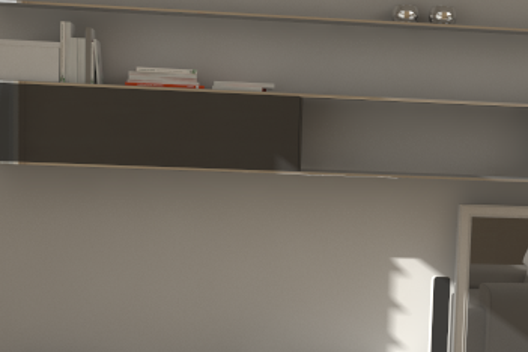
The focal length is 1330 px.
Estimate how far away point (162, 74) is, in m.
5.167
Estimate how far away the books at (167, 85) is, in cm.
518.4
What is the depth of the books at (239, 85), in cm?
524.4
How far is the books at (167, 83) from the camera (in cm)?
518.2
